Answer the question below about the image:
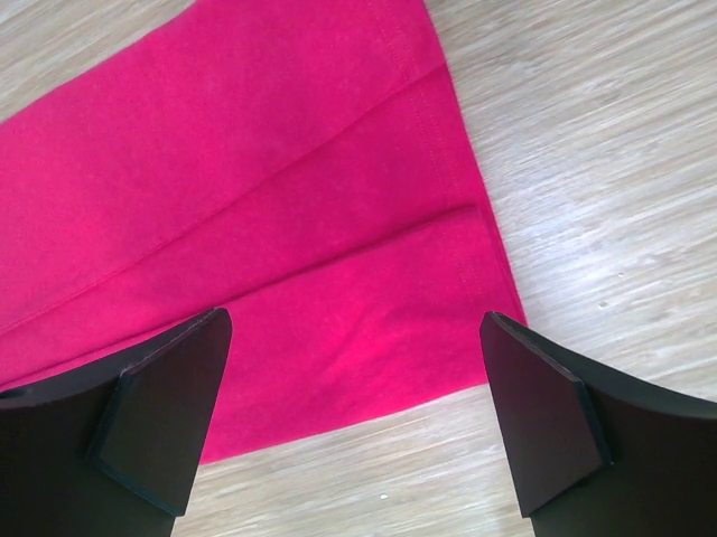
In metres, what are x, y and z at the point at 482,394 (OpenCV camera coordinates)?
(0.075, 0.078, 0.268)

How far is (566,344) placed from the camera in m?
0.254

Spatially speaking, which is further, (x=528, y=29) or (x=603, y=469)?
(x=528, y=29)

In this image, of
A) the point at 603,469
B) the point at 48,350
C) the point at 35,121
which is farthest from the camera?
the point at 48,350

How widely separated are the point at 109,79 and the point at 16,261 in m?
0.134

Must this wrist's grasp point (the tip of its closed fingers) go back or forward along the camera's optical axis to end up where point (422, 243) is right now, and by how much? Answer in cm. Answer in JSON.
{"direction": "forward", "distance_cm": 9.7}

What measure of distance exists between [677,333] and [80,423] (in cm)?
28.5

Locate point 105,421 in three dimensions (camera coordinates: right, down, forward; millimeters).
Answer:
(-46, 28, 79)

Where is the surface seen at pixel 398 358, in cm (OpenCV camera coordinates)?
(2.2, 5.3, 25.9)

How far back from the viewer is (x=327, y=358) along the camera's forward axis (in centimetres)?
27.1

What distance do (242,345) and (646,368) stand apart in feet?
0.795

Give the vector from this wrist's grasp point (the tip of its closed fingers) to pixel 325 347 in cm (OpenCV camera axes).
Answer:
(-1.9, 3.1, 12.0)

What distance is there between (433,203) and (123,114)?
185 millimetres

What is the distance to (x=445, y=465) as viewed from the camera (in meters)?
0.283

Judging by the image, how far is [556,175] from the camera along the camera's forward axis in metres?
0.233

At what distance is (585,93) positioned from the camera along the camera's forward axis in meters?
0.223

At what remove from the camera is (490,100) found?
0.751ft

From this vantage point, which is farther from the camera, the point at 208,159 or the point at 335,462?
the point at 335,462

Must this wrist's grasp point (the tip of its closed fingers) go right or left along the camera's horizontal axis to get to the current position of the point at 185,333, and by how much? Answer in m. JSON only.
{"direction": "left", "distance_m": 0.043}

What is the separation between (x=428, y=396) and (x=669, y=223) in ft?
0.531

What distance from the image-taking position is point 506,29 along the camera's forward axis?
0.722ft

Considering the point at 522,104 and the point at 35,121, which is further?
the point at 35,121

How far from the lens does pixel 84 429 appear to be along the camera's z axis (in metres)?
0.073

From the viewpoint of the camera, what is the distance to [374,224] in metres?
0.251

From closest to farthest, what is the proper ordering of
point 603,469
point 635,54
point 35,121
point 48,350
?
point 603,469 → point 635,54 → point 35,121 → point 48,350

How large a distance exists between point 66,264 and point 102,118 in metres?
0.096

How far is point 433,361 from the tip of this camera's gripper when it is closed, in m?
0.120
